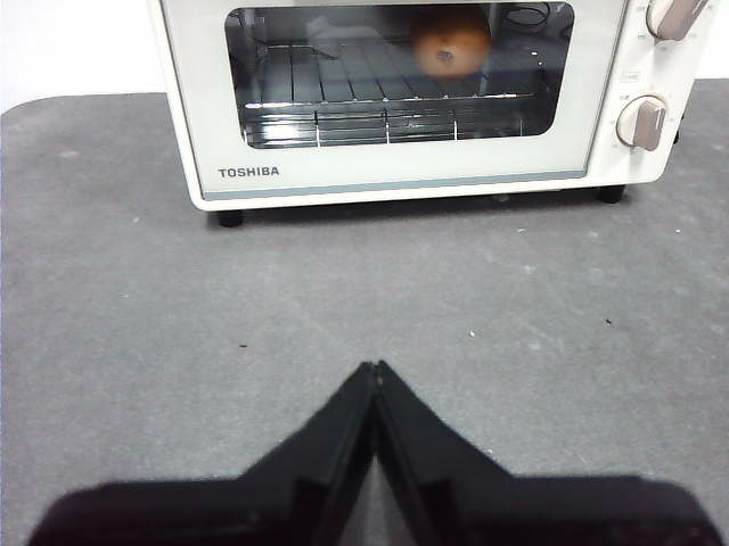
### Robot, how far are your fingertips from the cream-white oven at (474, 127), in millimetres?
295

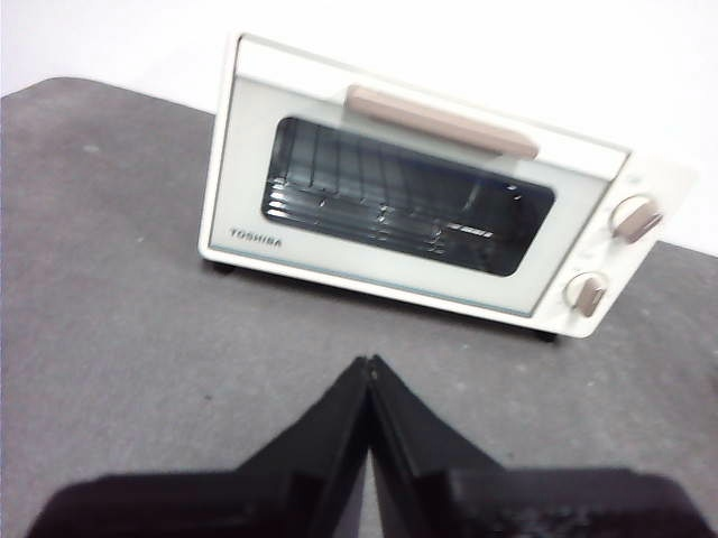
### Robot, how far are your fingertips from the beige door handle at (377, 105), in millimetres?
249

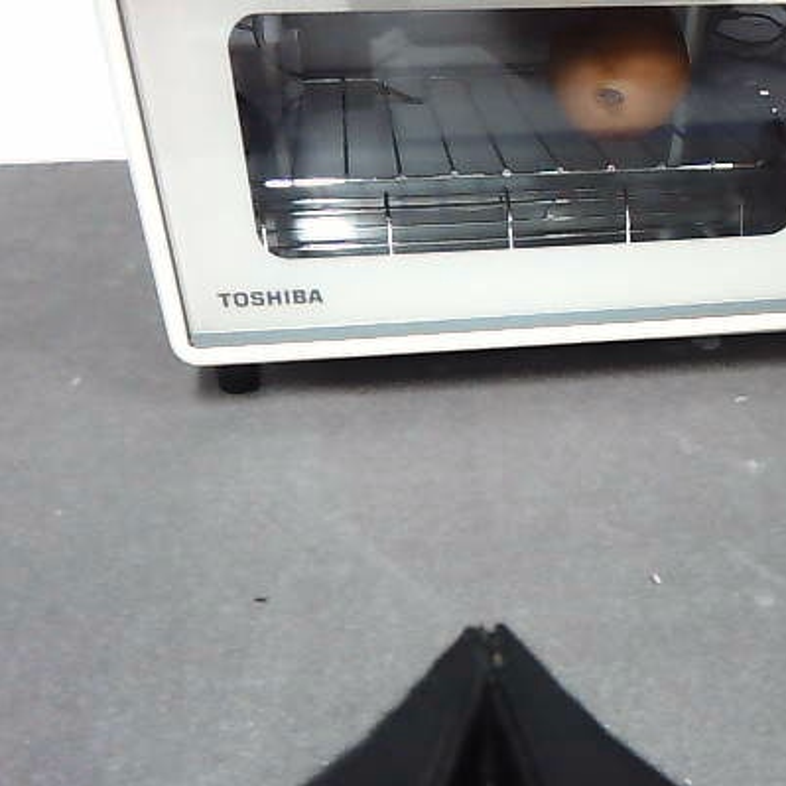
### Robot, how far are your fingertips from the brown potato at (621, 79), in millimetres?
287

